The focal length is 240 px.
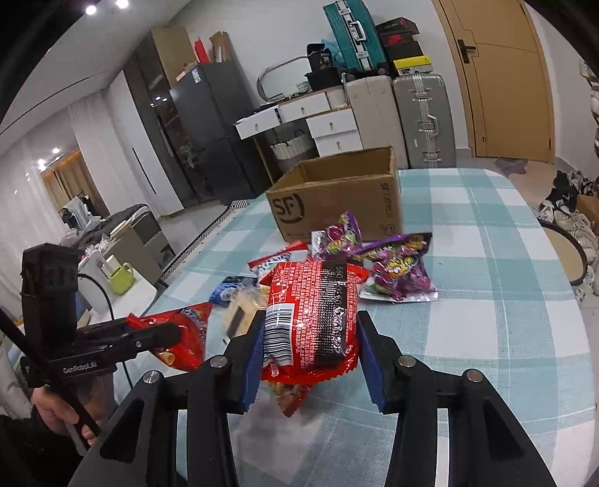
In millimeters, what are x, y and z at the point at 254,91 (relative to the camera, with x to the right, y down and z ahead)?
(-557, -1816, 2350)

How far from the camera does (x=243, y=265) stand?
482 millimetres

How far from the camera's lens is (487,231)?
0.31 meters

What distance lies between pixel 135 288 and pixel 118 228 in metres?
0.74

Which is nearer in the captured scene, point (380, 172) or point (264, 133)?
point (380, 172)

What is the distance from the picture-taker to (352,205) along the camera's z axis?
374mm

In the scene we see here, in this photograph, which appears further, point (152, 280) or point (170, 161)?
point (170, 161)

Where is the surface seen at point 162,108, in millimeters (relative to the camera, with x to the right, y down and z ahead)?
(-1887, -1869, 2416)

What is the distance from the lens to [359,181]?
0.34m

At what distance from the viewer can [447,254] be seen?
30.9cm

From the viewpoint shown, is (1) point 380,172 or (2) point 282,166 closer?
(1) point 380,172

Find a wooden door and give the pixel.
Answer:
(507,80)

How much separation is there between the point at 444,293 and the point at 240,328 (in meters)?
0.27

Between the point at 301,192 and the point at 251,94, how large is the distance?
105.98 inches

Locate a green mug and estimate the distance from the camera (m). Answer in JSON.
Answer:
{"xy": [123, 276], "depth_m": 0.902}

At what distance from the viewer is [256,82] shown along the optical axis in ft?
7.44

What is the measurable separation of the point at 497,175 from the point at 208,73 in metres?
2.66

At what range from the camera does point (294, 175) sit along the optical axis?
0.51m

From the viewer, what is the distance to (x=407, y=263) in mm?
252

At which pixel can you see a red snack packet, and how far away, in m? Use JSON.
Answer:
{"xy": [312, 320], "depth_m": 0.104}
